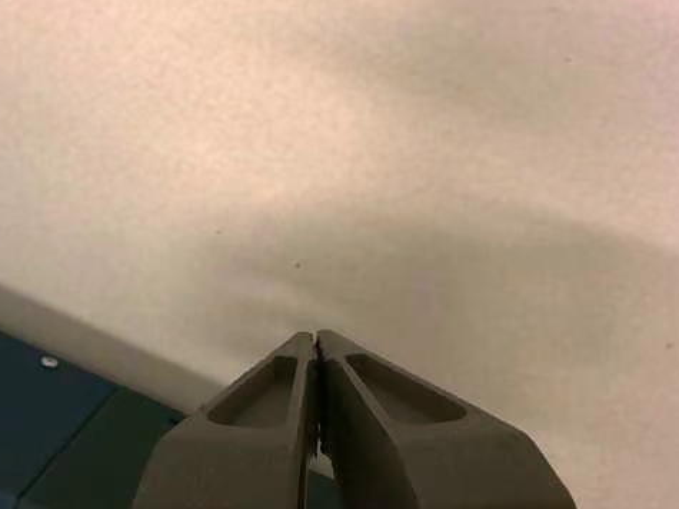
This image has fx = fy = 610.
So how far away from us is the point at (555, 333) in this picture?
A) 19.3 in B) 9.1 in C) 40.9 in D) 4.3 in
B
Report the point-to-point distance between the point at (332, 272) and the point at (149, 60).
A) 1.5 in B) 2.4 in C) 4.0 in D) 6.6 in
C
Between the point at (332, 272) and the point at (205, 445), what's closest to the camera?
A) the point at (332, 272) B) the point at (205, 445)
B
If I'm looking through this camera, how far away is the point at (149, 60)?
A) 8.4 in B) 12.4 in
A
